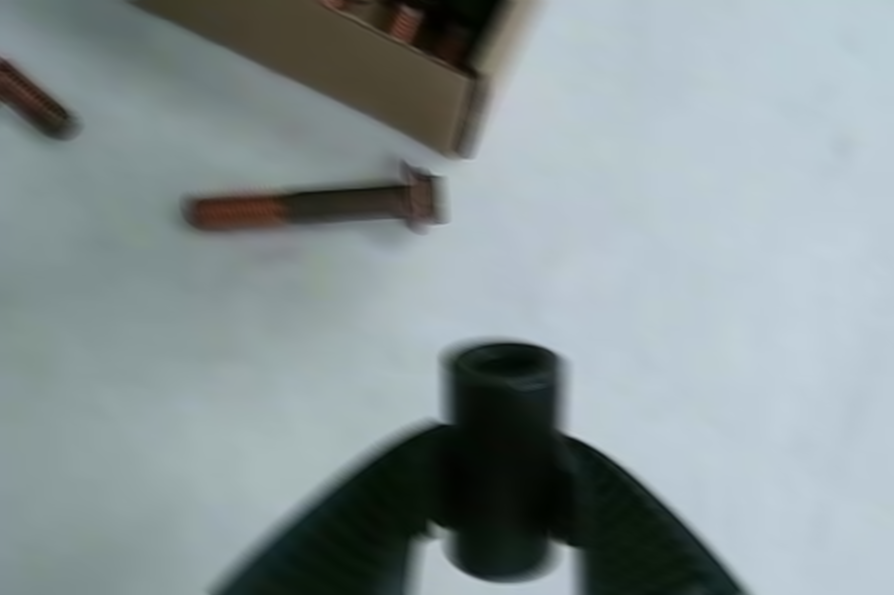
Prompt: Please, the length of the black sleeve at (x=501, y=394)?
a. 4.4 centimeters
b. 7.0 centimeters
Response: a. 4.4 centimeters

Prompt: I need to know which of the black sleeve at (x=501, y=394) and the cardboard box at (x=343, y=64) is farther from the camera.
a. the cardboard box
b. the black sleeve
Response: a. the cardboard box

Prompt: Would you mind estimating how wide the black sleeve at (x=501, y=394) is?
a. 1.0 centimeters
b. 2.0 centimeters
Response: b. 2.0 centimeters

